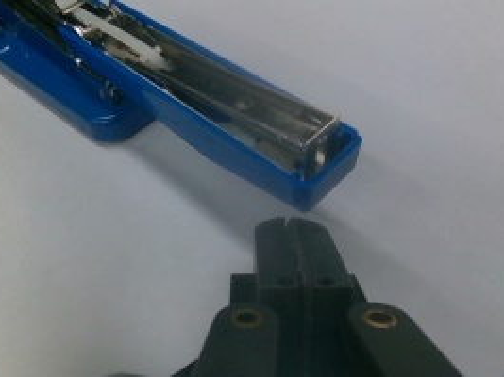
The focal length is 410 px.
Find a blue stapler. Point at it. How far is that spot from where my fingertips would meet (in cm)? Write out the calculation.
Where the fingertips would meet: at (282, 257), depth ≈ 11.2 cm
Blue stapler: at (116, 70), depth ≈ 13.2 cm
Ahead = object depth - fingertip depth = 13.2 - 11.2 = 2.0 cm
Right of the fingertips ≈ -5.2 cm
Down from the fingertips ≈ -5.9 cm
Distance = √(ahead² + right² + down²) = √(2.0² + (-5.2)² + (-5.9)²) = 8.1 cm
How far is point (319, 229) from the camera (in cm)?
9.7
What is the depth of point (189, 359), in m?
0.113
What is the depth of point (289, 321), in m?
0.076
